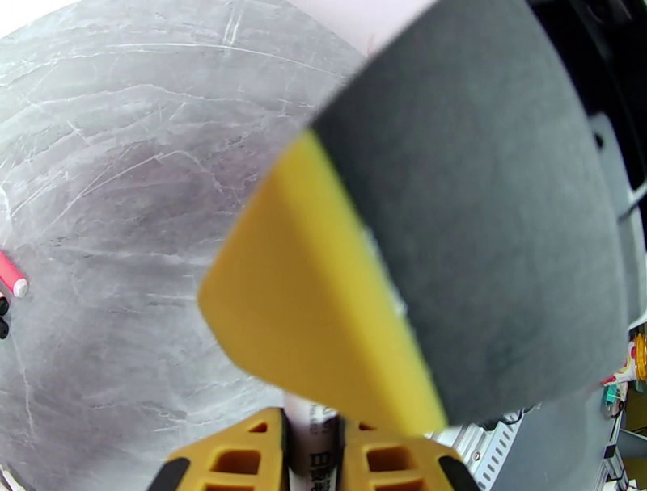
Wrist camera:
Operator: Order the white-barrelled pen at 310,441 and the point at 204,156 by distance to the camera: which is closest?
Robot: The white-barrelled pen at 310,441.
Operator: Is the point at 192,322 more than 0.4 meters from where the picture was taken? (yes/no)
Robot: no
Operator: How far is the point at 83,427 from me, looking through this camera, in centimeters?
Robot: 16.0 centimeters from the camera.
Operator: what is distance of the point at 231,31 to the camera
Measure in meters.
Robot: About 0.380 meters.
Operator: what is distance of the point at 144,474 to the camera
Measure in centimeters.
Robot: The point at 144,474 sits about 16.5 centimeters away.
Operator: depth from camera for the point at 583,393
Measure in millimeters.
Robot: I'd estimate 383 millimeters.
